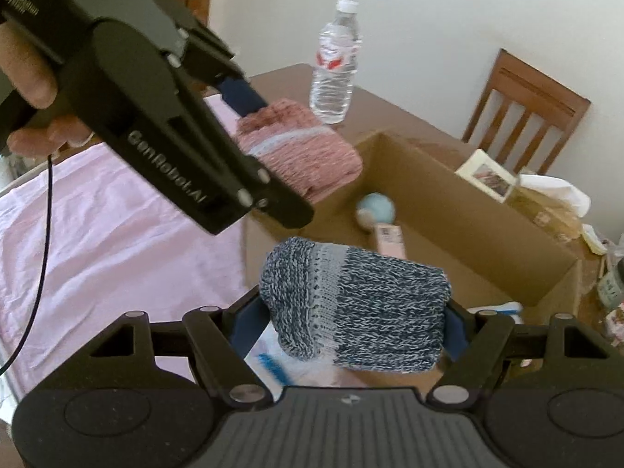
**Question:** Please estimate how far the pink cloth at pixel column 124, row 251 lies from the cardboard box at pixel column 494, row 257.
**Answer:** 41.3 cm

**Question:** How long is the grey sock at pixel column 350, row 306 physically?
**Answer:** 6.4 cm

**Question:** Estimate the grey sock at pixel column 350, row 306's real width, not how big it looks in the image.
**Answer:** 4.1 cm

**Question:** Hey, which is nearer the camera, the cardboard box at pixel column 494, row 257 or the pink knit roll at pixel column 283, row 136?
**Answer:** the pink knit roll

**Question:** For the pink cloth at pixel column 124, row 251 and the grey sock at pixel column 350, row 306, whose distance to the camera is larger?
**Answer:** the pink cloth

